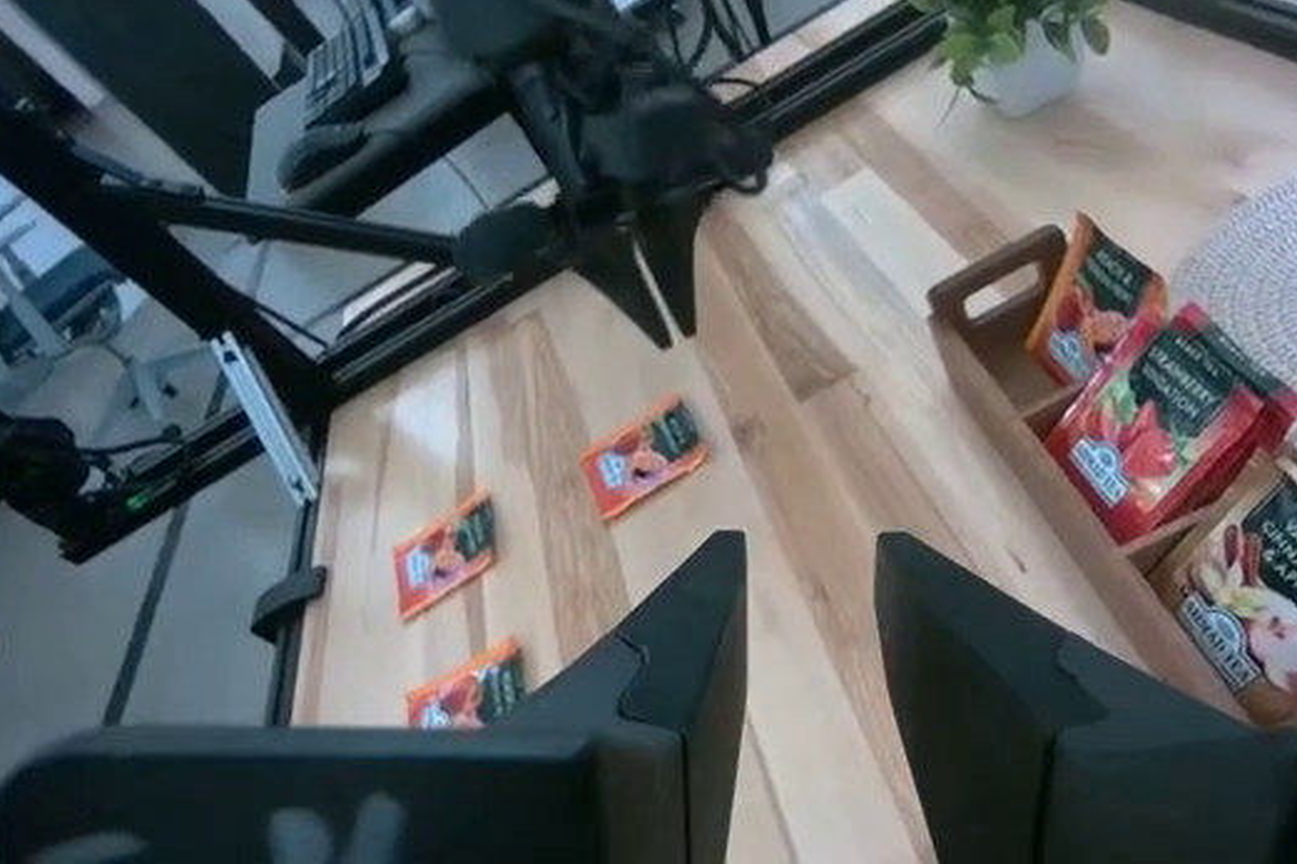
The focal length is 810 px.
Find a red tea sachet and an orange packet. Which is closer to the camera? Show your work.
Red tea sachet: pixel (1161, 417), depth ≈ 29.8 cm
Orange packet: pixel (650, 451), depth ≈ 49.8 cm
Compare the depths: 29.8 < 49.8
Closer to the camera: red tea sachet
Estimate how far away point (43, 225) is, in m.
2.779
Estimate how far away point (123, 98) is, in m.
3.121
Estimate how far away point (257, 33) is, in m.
3.328
